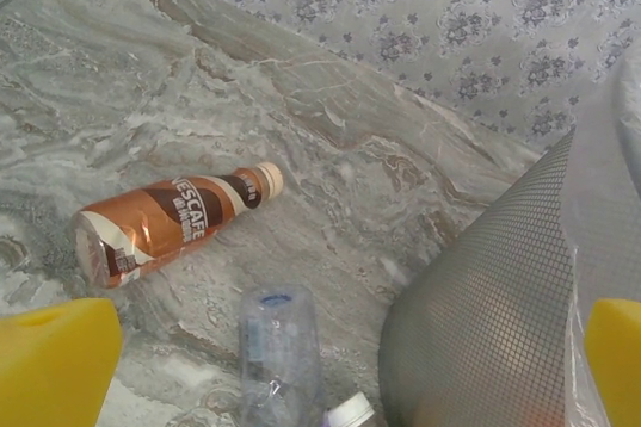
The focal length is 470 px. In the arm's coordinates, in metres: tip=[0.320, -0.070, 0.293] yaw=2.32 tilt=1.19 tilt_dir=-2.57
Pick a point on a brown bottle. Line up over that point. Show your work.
Brown bottle: pixel (172, 220)
Going straight down, the gripper lands: below the picture
Offset right in the picture ≈ -0.039 m
Offset up in the picture ≈ 0.139 m
Picture right, in the arm's axes = (cos(yaw), sin(yaw)) = (cos(2.32), sin(2.32)) = (-0.681, 0.732)
Picture up, in the arm's axes = (-sin(yaw), cos(yaw)) = (-0.732, -0.681)
Move = offset right * picture right + offset up * picture up = -0.039 * (-0.681, 0.732) + 0.139 * (-0.732, -0.681) = (-0.075, -0.123) m
Target = tip + move = (0.320, -0.070) + (-0.075, -0.123) = (0.245, -0.193) m
Distance to move = sqrt((-0.075)^2 + (-0.123)^2) = 0.144 m
Lined up to begin with (within 0.02 m)? 0.144 >= 0.02, so no
